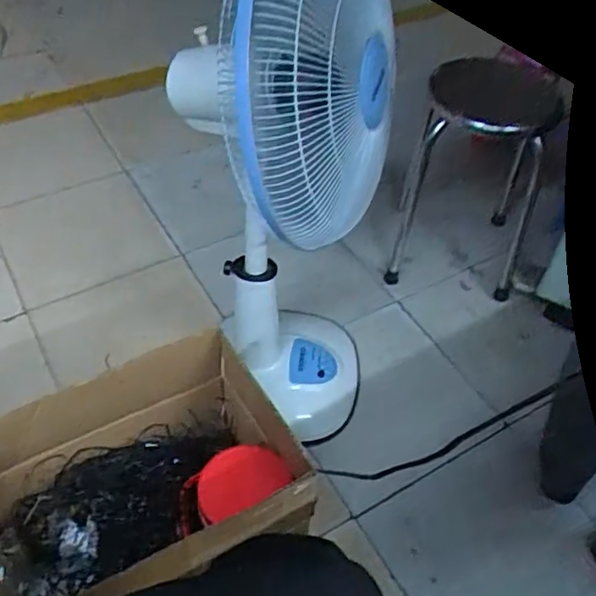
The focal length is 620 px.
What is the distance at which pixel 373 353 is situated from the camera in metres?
1.424

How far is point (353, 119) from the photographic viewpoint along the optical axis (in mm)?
772

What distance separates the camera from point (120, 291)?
159.1 cm

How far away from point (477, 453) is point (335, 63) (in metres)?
0.870

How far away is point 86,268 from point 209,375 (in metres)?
0.766

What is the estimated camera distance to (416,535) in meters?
1.168

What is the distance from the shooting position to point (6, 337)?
1439 mm

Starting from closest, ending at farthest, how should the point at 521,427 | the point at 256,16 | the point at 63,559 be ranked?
the point at 256,16
the point at 63,559
the point at 521,427

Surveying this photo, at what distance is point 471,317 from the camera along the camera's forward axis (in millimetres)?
1496

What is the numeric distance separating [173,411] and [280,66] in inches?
26.64

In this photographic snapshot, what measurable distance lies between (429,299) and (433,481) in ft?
1.581

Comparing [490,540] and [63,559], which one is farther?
[490,540]

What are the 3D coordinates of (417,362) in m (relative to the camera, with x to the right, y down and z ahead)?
(0.277, 0.150, 1.435)

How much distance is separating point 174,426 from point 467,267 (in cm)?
86.2

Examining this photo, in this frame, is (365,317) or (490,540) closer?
(490,540)

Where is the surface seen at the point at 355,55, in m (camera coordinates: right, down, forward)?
(0.068, -0.286, 0.733)

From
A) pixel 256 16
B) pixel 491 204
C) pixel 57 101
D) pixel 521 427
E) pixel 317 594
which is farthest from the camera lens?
pixel 57 101

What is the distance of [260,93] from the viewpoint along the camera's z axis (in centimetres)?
67.1

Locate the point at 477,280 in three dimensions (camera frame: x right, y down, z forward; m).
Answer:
(0.449, -0.044, 1.558)

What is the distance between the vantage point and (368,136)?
2.678 feet

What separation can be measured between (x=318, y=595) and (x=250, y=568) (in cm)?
4.9

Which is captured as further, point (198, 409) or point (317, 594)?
point (198, 409)

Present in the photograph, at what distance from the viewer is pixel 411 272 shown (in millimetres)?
1627
